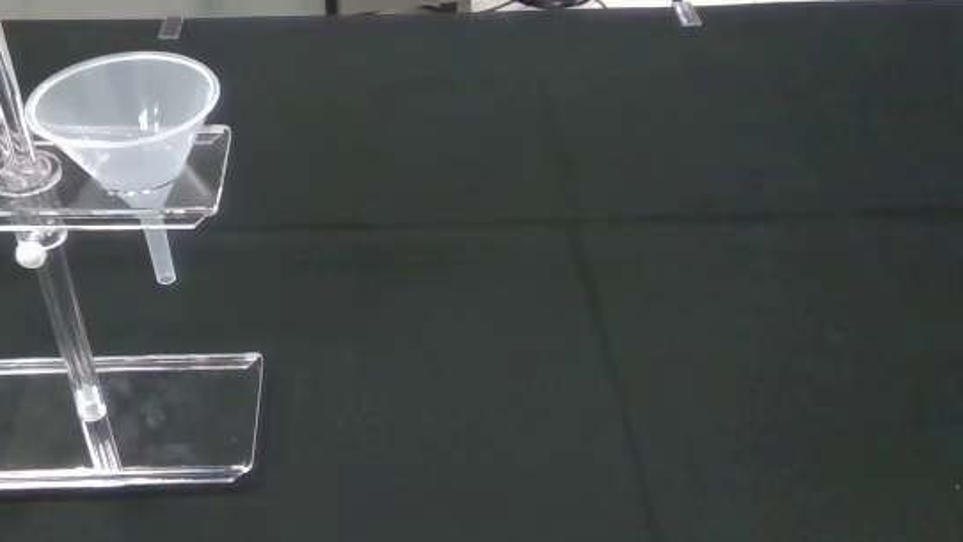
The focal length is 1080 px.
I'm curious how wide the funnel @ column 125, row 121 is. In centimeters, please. Maybe 7.5 cm.
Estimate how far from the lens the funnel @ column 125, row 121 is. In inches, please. Roughly 21.3 in.
